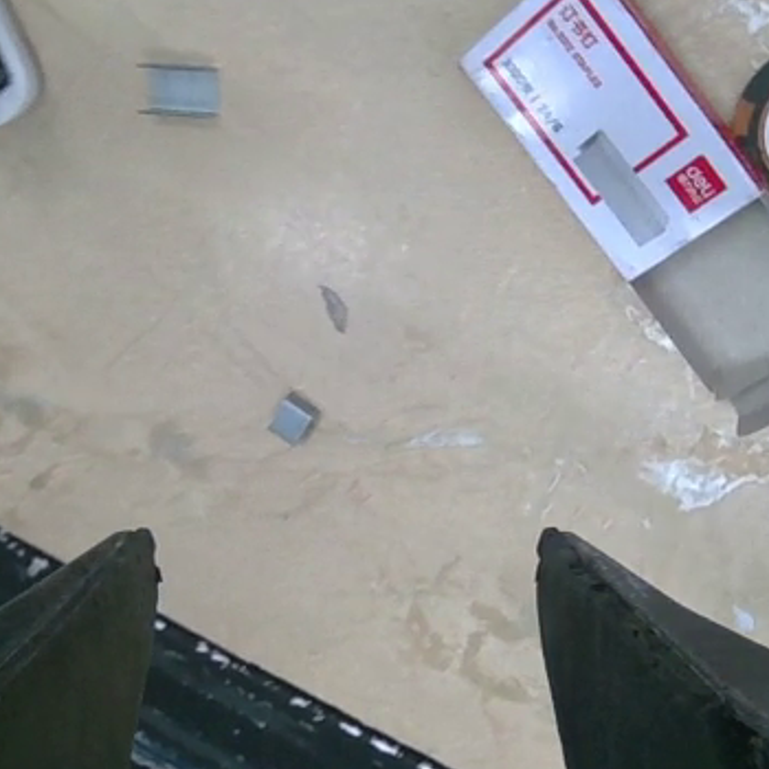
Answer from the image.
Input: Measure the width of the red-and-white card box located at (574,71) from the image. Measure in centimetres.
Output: Roughly 3.7cm.
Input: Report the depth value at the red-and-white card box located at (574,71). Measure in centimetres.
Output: Roughly 21.6cm.
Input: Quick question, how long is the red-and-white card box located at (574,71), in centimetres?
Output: Roughly 6.7cm.
